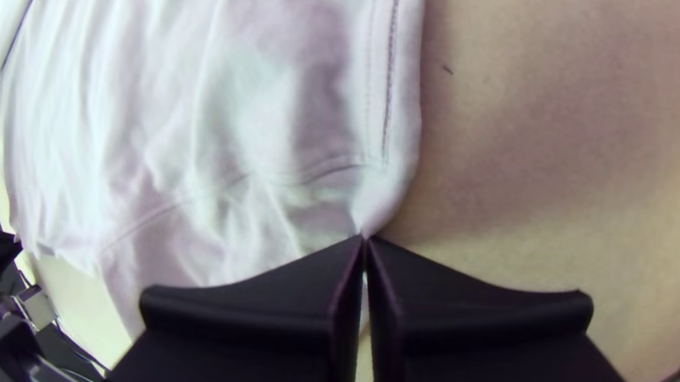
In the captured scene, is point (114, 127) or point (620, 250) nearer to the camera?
point (620, 250)

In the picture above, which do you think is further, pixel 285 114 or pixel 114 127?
pixel 114 127

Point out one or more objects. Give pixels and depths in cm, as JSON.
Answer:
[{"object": "t-shirt", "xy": [227, 133], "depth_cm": 11.2}]

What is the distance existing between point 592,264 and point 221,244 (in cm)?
15.3

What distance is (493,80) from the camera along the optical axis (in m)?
0.09

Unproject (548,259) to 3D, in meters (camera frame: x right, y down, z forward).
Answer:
(0.075, 0.027, 0.098)

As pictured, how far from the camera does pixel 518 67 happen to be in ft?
0.27

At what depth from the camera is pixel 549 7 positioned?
71 millimetres

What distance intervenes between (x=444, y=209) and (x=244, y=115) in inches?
2.98

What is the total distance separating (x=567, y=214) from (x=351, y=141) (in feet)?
0.26

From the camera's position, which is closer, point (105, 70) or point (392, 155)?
point (392, 155)

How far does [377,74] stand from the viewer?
8.9 cm

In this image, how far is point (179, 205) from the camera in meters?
0.14

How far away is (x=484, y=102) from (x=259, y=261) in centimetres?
10.2

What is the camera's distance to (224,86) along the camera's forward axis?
10.4 centimetres

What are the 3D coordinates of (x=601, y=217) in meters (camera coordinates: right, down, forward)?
(0.092, 0.012, 0.087)

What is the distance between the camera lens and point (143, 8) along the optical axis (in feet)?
0.35

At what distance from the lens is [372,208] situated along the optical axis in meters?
0.10
